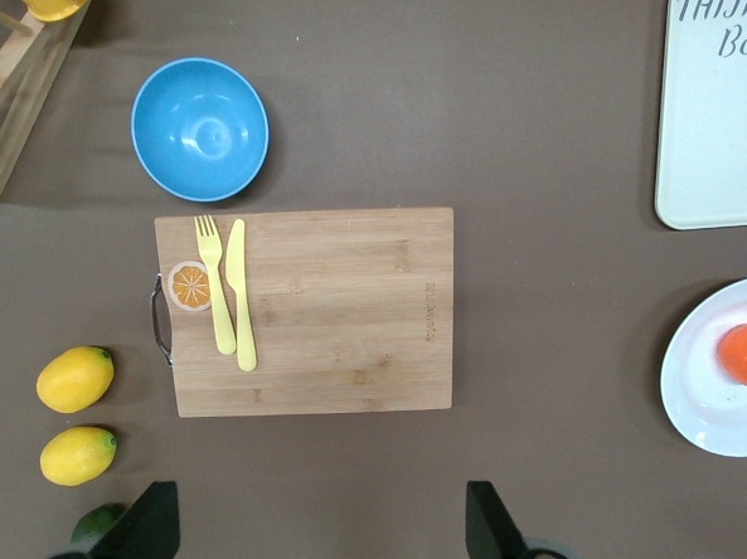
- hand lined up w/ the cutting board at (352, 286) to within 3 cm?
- no
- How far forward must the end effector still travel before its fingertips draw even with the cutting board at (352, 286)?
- Around 39.2 cm to go.
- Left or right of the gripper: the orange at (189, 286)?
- Pretty sure it's left.
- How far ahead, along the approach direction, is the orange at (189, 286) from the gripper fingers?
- Looks like 38.6 cm.
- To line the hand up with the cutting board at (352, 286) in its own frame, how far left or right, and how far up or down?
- Move the gripper 0.7 cm to the right and 5.2 cm up.
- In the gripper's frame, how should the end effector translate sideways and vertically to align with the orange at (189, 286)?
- To line the gripper up with the orange at (189, 286) in its own frame, it should move 17.4 cm to the left and 5.2 cm up.
